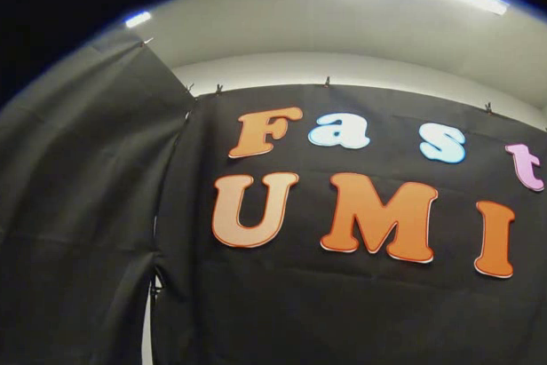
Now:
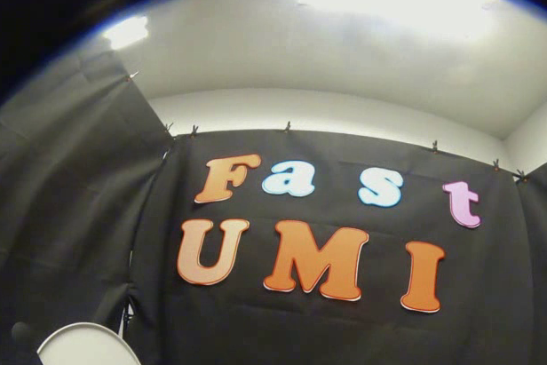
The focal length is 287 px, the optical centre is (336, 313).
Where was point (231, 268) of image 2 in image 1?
[279, 227]
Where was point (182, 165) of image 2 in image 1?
[208, 123]
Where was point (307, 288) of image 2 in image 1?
[373, 248]
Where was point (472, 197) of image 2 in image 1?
[534, 161]
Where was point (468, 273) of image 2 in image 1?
[537, 239]
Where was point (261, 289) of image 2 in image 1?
[317, 249]
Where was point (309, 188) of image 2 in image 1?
[364, 140]
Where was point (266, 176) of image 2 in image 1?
[312, 128]
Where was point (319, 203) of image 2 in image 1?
[377, 156]
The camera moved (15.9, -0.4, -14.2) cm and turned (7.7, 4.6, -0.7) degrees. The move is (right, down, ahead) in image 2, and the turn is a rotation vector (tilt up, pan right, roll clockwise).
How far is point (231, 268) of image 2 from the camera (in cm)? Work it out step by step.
Same point in image 1: (279, 227)
Lens distortion: too large to triangulate
Depth: about 112.1 cm
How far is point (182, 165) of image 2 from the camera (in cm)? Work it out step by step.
Same point in image 1: (208, 123)
Lens distortion: too large to triangulate
Depth: about 115.8 cm
